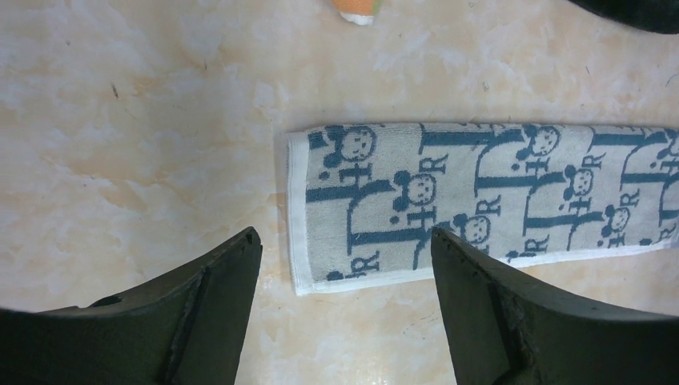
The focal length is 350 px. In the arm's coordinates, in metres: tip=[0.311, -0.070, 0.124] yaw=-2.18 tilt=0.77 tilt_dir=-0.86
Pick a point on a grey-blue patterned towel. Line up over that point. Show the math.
Grey-blue patterned towel: at (552, 192)
Going straight down, the gripper lands at: (310, 201)
Gap right in the picture ~ 0.218 m
Gap up in the picture ~ -0.001 m
Picture right, in the arm's axes = (cos(yaw), sin(yaw)) = (cos(-2.18), sin(-2.18)) = (-0.572, -0.820)
Picture up, in the arm's axes = (-sin(yaw), cos(yaw)) = (0.820, -0.572)
Move = gap right * picture right + gap up * picture up = 0.218 * (-0.572, -0.820) + (-0.001) * (0.820, -0.572) = (-0.126, -0.178) m
New position = tip + move = (0.311, -0.070) + (-0.126, -0.178) = (0.185, -0.248) m
Length of the move = sqrt((-0.126)**2 + (-0.178)**2) = 0.218 m
Lined up to begin with (within 0.02 m)? 0.218 >= 0.02, so no
